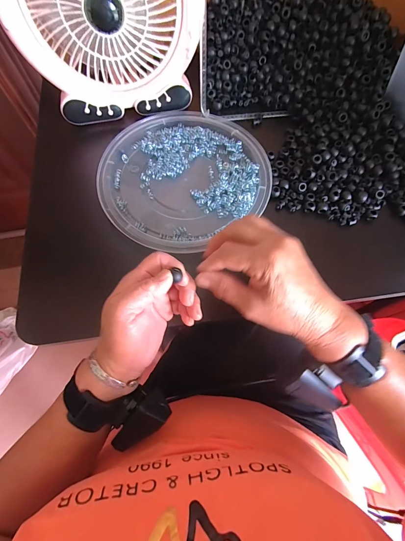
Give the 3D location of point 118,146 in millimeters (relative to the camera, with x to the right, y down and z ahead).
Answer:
(-124, -183, 410)

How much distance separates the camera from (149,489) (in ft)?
0.67

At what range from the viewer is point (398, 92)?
0.40 m

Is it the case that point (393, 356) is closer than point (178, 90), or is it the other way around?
point (393, 356)

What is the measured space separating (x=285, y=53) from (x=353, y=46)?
0.320 feet

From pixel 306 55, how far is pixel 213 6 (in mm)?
159

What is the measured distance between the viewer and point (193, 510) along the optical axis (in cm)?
18.6

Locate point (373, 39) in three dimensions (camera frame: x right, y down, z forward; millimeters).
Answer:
(249, -335, 405)

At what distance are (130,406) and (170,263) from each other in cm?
14.7

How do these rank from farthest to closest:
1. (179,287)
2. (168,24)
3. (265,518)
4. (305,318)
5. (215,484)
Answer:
(168,24), (179,287), (305,318), (215,484), (265,518)

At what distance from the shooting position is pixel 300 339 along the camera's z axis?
0.820 ft

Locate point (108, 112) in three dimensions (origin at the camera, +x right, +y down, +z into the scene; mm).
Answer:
(-145, -243, 430)

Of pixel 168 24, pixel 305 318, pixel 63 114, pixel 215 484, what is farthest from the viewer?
pixel 63 114

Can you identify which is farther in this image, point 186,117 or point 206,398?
point 186,117

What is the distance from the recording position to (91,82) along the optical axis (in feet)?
1.31

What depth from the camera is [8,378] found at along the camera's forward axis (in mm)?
942

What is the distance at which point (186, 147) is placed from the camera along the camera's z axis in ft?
1.38

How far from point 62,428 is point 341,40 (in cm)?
62.0

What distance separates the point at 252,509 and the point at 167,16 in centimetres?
51.5

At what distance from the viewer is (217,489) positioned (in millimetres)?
200

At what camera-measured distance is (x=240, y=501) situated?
0.626 feet

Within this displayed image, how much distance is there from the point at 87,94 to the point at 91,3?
110 mm
